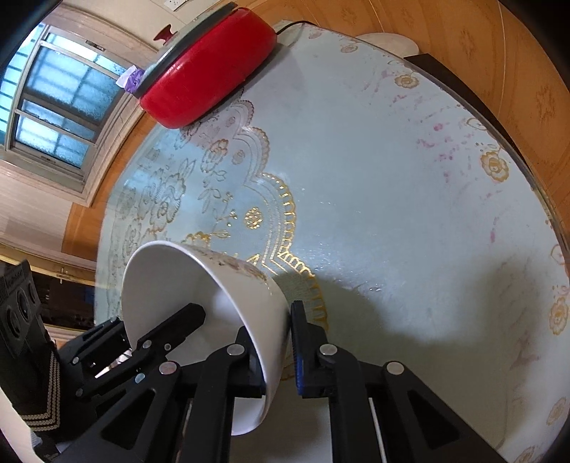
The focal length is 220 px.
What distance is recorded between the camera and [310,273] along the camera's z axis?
0.152 meters

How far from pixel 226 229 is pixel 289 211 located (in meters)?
0.070

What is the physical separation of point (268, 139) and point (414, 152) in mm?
145

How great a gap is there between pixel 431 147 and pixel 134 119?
1390 mm

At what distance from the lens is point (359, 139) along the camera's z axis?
153mm

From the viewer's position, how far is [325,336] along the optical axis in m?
0.091

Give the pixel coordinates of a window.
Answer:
(53,107)

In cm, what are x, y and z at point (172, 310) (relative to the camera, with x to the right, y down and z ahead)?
(-7.7, 4.4, 13.9)

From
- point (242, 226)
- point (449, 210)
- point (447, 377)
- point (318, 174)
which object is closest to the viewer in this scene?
point (447, 377)

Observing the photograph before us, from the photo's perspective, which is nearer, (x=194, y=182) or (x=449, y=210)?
(x=449, y=210)

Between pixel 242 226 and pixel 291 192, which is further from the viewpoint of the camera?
pixel 242 226

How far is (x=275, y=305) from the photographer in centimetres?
10.5

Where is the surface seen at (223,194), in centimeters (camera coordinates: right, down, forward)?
(-6.1, -5.9, 22.6)

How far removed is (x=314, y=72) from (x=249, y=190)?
0.174 meters

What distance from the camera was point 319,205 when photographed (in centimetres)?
16.0

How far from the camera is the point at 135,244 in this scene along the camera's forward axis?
1.140 ft

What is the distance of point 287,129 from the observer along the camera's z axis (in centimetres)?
19.8

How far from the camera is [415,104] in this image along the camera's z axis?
0.128 m
